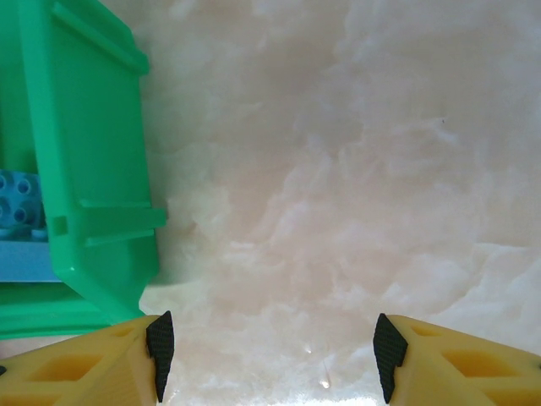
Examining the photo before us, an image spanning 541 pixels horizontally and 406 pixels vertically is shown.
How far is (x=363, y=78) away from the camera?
0.174 metres

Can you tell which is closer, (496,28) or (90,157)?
(90,157)

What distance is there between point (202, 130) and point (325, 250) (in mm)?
97

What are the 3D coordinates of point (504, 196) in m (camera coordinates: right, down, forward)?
(0.114, -0.005, 0.161)

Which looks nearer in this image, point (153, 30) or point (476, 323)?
point (476, 323)

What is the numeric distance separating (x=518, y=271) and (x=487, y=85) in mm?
93

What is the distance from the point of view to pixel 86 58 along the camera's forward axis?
14.2 cm

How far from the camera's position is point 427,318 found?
168 millimetres

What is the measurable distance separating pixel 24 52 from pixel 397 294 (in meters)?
0.192

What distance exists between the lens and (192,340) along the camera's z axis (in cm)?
19.2

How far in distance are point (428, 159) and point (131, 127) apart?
156 mm

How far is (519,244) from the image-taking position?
0.524 feet

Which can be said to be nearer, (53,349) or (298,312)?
(53,349)

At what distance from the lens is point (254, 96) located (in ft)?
0.607

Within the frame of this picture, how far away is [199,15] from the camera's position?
0.627 feet

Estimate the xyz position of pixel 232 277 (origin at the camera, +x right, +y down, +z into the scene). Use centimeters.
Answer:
(-2.2, 4.0, 18.8)

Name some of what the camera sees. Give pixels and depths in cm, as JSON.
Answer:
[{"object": "blue lego", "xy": [17, 203], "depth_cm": 18.6}, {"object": "green bin", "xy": [84, 169], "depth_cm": 13.3}]

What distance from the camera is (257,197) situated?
185mm
